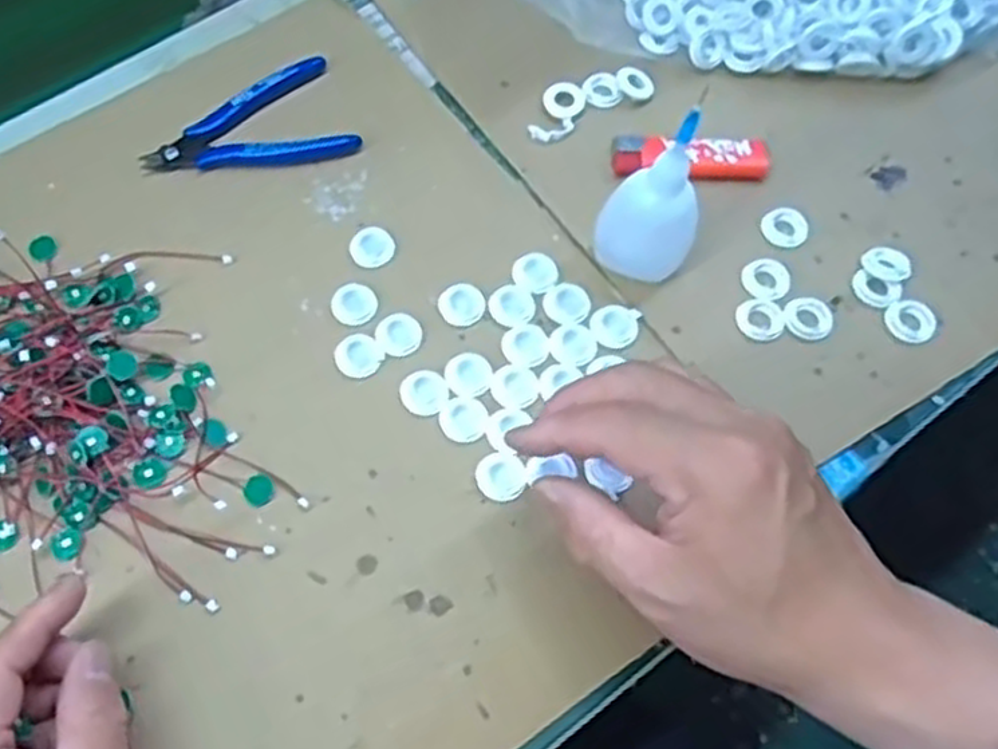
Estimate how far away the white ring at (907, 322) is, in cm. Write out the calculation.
Edge pixels: (883, 322), (937, 322)
Actual span across the view: about 2.7 cm
Span in the image = 937 - 883 = 54 px
Focal length: about 920 px
Distance from the camera = focal length * actual span / span in the image = 920 * 2.7 / 54 = 46.0 cm
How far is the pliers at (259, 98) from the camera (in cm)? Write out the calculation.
Edge pixels: (142, 156), (325, 74)
Actual span across the view: about 11.3 cm
Span in the image = sqrt((325 - 142)^2 + (156 - 74)^2) = 201 px
Distance from the camera = focal length * actual span / span in the image = 920 * 11.3 / 201 = 51.7 cm
